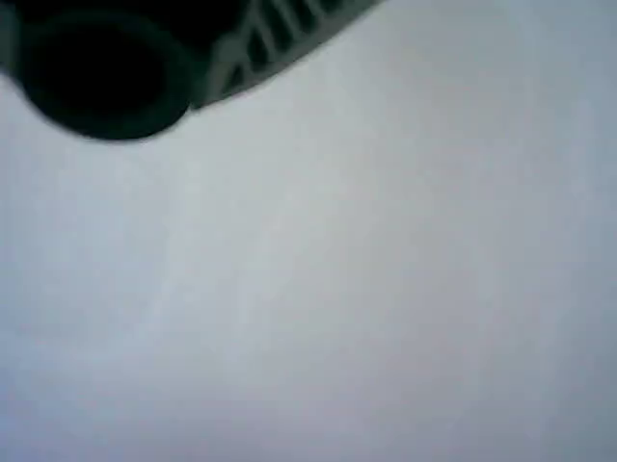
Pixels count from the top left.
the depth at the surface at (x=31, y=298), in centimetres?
24.2

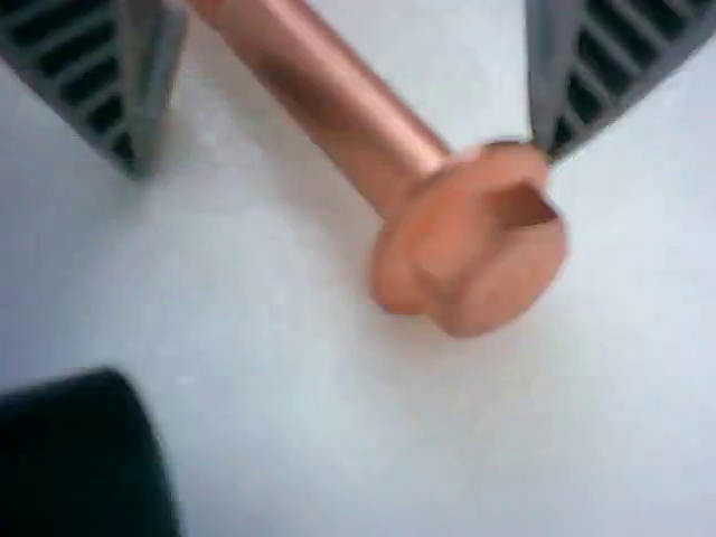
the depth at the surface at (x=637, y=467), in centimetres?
13.4

